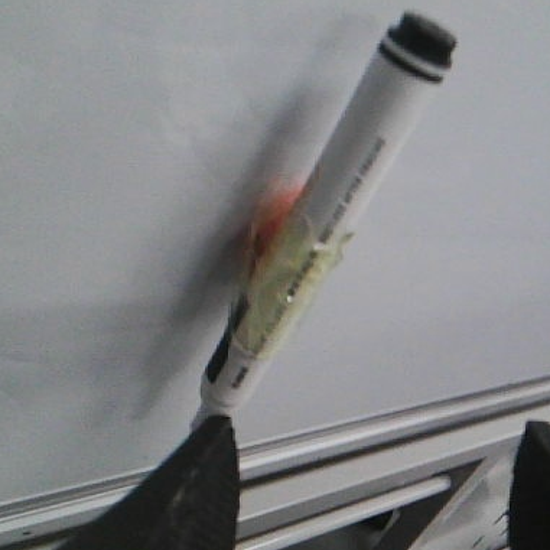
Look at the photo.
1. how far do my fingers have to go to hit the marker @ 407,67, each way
Right by 0.2 inches, up by 2.3 inches, forward by 2.0 inches.
